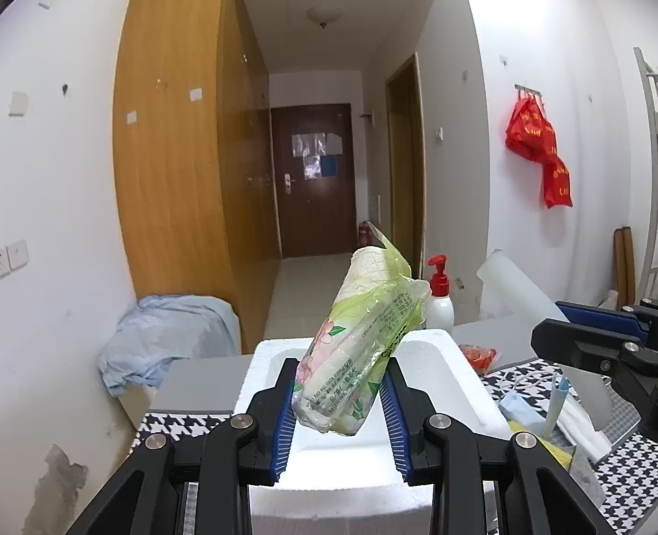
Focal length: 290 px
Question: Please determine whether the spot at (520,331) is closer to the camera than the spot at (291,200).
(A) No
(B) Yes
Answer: (B) Yes

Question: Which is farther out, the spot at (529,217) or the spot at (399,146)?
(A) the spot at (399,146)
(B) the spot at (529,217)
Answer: (A) the spot at (399,146)

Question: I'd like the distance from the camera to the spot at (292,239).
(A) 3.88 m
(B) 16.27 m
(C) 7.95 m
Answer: (A) 3.88 m

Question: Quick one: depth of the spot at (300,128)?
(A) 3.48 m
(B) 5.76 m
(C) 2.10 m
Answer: (A) 3.48 m

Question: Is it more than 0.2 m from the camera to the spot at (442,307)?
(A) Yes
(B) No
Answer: (A) Yes

